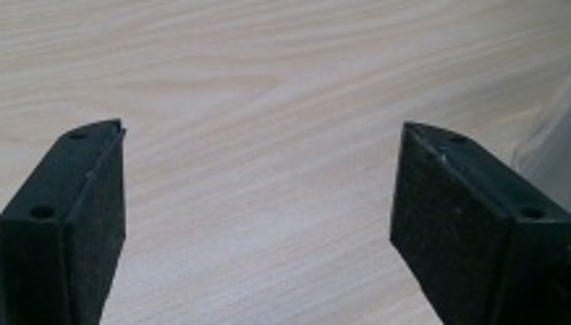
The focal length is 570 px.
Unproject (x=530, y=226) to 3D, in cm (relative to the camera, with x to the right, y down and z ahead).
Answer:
(3.3, 0.9, 8.0)

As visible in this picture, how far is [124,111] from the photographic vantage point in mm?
221

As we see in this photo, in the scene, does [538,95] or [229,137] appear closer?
[229,137]

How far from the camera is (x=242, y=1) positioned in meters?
0.29

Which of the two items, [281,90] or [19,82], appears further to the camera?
[281,90]

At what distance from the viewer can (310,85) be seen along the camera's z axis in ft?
0.83

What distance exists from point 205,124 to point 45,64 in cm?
7.5

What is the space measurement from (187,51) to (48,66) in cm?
6.1

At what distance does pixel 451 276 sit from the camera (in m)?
0.10

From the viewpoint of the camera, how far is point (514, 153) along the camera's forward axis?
24.4cm

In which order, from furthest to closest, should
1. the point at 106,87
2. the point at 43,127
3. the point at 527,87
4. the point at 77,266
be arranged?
the point at 527,87, the point at 106,87, the point at 43,127, the point at 77,266

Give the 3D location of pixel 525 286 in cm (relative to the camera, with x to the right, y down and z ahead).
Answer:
(3.3, 1.7, 8.3)

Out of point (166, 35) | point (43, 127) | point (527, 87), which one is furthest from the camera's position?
point (527, 87)

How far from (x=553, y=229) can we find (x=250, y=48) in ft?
0.66

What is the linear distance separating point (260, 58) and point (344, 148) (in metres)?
0.06

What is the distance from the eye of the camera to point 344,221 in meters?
0.20

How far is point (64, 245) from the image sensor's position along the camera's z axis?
2.89 inches

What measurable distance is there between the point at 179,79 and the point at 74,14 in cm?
6.7

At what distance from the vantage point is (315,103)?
245mm

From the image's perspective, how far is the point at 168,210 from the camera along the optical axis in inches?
7.54

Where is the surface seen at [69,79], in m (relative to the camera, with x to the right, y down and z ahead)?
(-0.090, -0.034, 0.227)

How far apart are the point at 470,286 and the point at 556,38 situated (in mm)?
271
